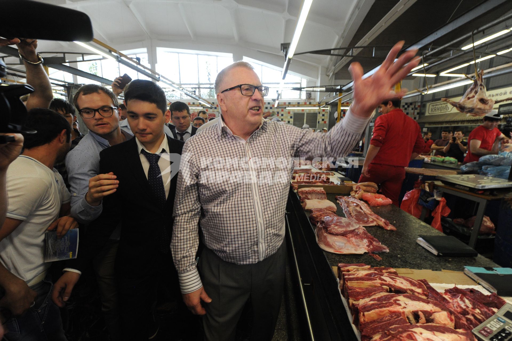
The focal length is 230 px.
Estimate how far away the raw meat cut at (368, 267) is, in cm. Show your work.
Endpoints: (337, 272), (396, 271)
Real span ≈ 34.6 cm
Span in the image = √((396 − 337)² + (272 − 271)²) = 59 px
Depth = focal length × real span / span in the image = 230 × 34.6 / 59 = 134.9 cm
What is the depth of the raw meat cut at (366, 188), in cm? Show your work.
Endpoints: (352, 185), (377, 189)
Real span ≈ 32.0 cm
Span in the image = √((377 − 352)² + (189 − 185)²) = 25 px
Depth = focal length × real span / span in the image = 230 × 32.0 / 25 = 294.4 cm
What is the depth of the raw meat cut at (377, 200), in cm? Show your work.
Endpoints: (361, 198), (392, 201)
Real span ≈ 34.7 cm
Span in the image = √((392 − 361)² + (201 − 198)²) = 31 px
Depth = focal length × real span / span in the image = 230 × 34.7 / 31 = 257.5 cm
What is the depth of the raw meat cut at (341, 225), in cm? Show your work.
Endpoints: (320, 220), (356, 228)
Real span ≈ 30.5 cm
Span in the image = √((356 − 320)² + (228 − 220)²) = 37 px
Depth = focal length × real span / span in the image = 230 × 30.5 / 37 = 189.6 cm
